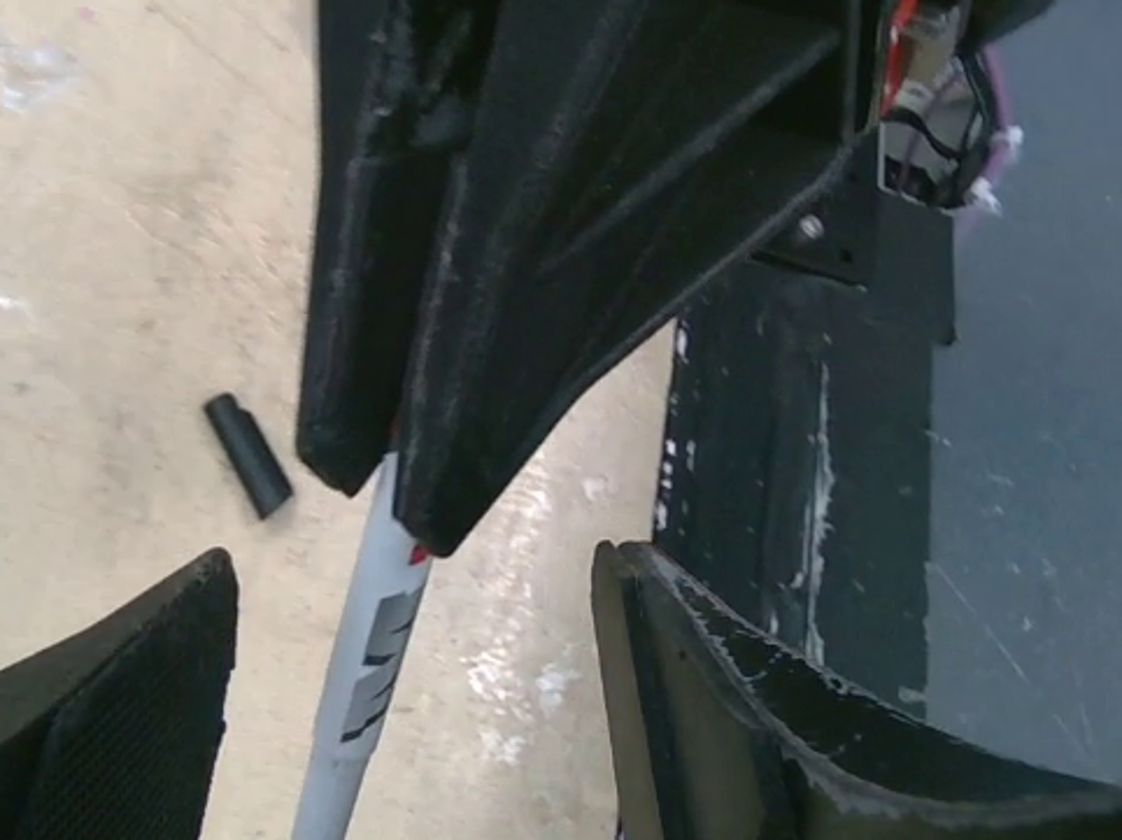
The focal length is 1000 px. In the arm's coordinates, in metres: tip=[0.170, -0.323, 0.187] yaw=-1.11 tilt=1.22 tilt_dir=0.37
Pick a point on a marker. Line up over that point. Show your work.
Marker: pixel (392, 568)
Spot straight below the gripper: (432, 561)
Offset right in the image: about -0.009 m
Offset up in the image: about -0.004 m
Image right, in the arm's axes = (cos(yaw), sin(yaw)) = (cos(-1.11), sin(-1.11)) = (0.445, -0.896)
Image up, in the arm's axes = (-sin(yaw), cos(yaw)) = (0.896, 0.445)
Move = offset right * image right + offset up * image up = -0.009 * (0.445, -0.896) + (-0.004) * (0.896, 0.445) = (-0.008, 0.006) m
New position = tip + move = (0.170, -0.323) + (-0.008, 0.006) = (0.162, -0.317) m
Distance to move = sqrt((-0.008)^2 + 0.006^2) = 0.010 m
Lined up before the move (within 0.02 m)? 0.010 < 0.02, so yes
